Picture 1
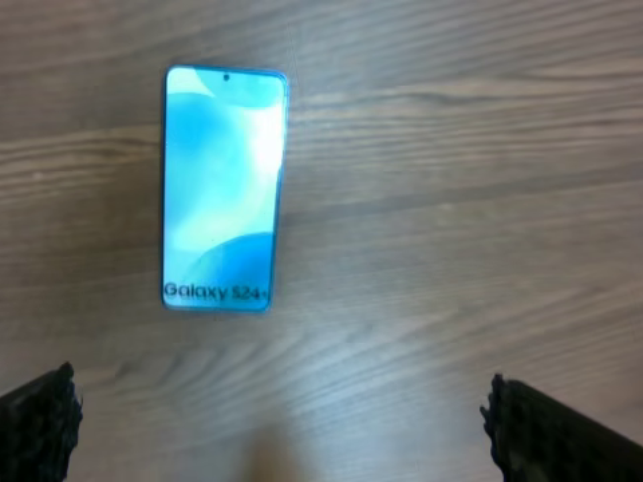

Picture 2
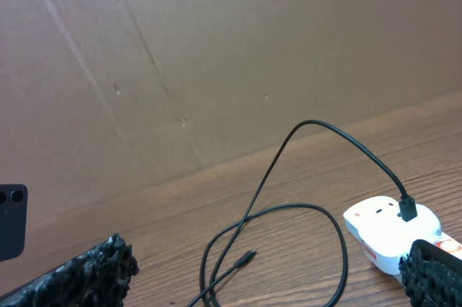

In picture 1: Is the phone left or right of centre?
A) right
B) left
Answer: B) left
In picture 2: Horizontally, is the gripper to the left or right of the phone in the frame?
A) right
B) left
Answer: A) right
